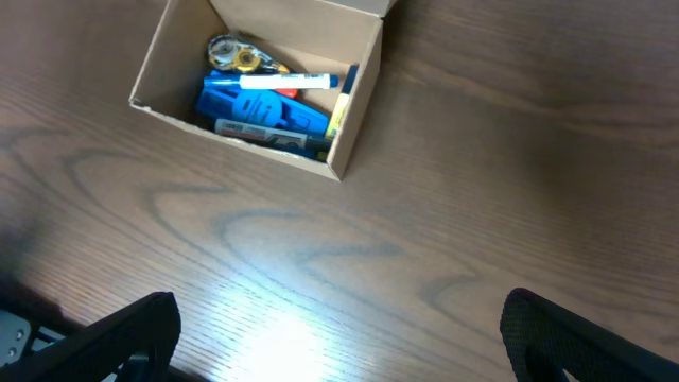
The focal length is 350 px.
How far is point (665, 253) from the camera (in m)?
0.34
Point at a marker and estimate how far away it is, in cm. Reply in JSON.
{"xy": [241, 81], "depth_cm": 35.9}
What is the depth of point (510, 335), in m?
0.09
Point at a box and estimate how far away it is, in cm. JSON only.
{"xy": [319, 35], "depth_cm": 35.2}
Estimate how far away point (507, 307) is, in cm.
9.2
